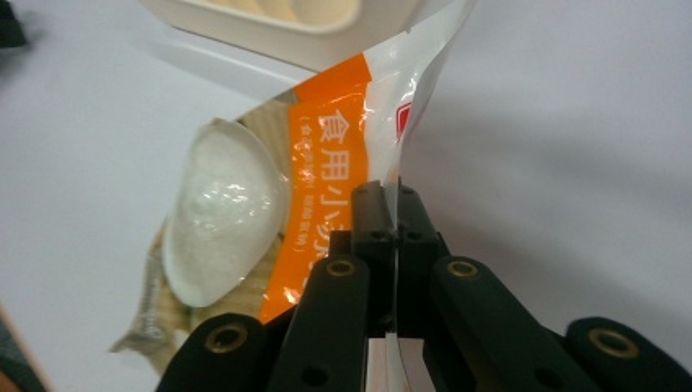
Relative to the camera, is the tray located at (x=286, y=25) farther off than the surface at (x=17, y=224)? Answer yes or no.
No
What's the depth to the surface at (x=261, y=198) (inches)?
7.5 in
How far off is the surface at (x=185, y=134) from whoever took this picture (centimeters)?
24.5 cm
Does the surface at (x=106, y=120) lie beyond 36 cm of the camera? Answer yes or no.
No
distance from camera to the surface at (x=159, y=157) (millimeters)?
245 mm
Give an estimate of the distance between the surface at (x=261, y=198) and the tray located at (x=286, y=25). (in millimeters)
90 mm
